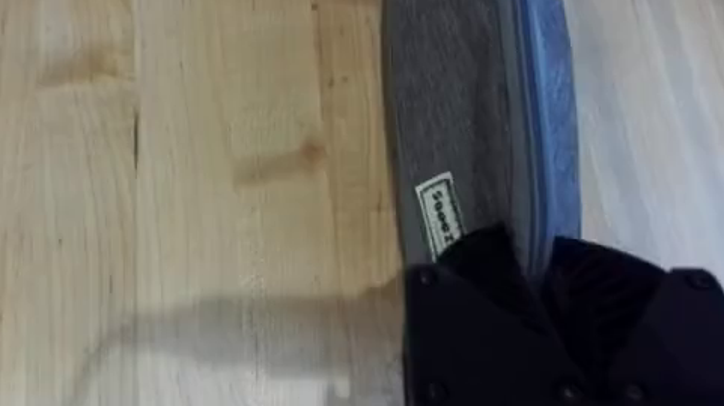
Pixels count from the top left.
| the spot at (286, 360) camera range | 0.250 m |
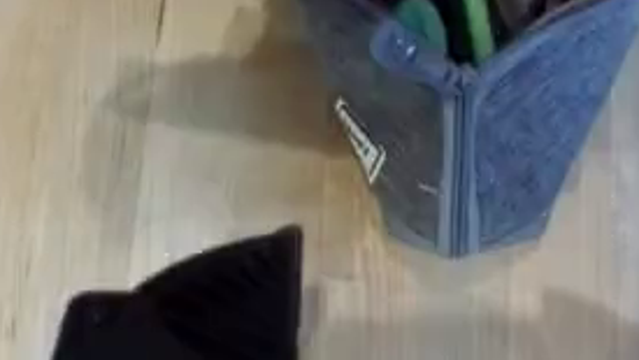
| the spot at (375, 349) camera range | 0.395 m |
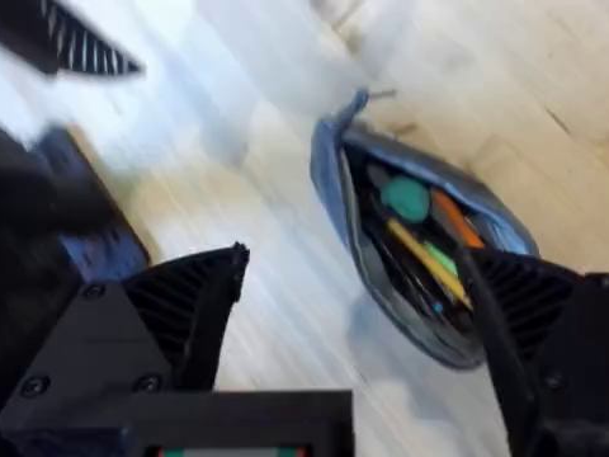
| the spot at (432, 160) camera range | 0.344 m |
